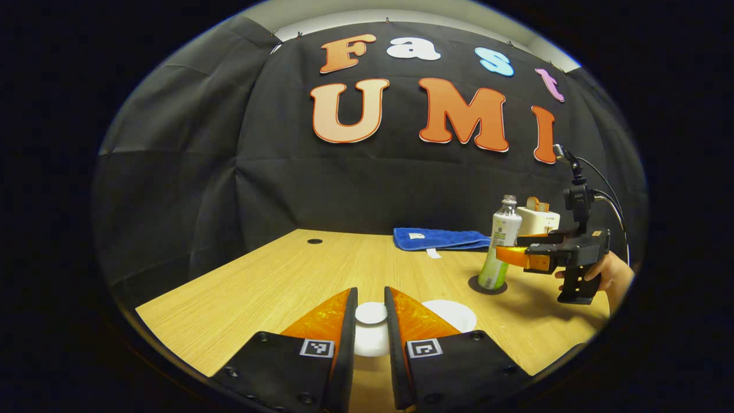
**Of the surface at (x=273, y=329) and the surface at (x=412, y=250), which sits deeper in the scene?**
the surface at (x=412, y=250)

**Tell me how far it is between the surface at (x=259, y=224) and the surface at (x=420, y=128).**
about 847 mm

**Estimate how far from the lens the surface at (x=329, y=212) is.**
about 807 mm

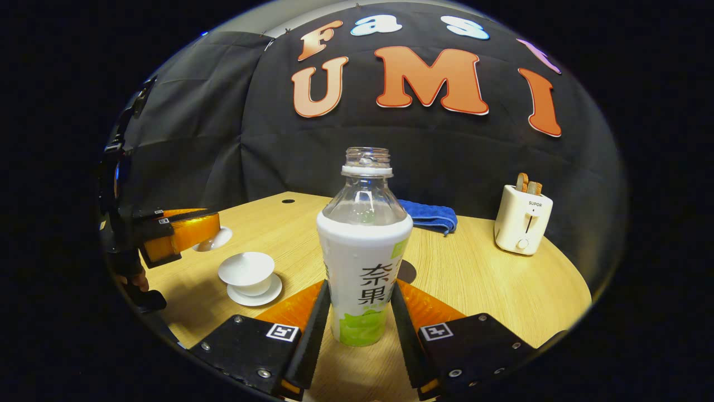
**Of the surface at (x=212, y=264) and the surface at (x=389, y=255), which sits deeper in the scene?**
the surface at (x=212, y=264)

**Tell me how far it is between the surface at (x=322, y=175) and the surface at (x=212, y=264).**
about 518 mm

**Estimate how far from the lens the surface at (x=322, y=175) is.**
about 665 mm

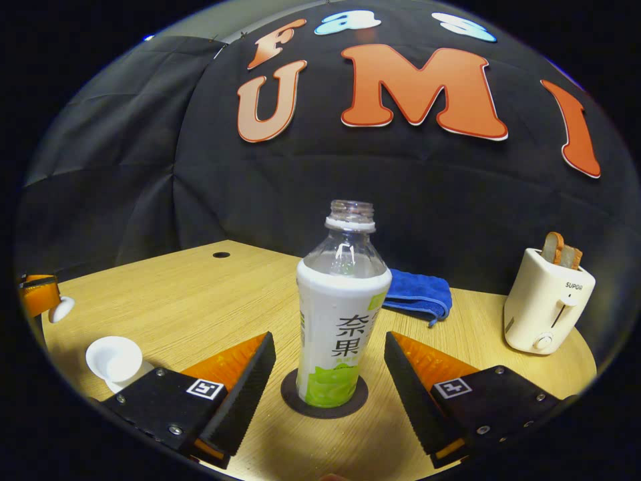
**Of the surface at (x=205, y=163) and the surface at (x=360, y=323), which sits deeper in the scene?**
the surface at (x=205, y=163)

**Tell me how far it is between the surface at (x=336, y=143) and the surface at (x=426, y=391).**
about 466 mm

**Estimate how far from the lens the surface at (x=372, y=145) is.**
about 374 mm

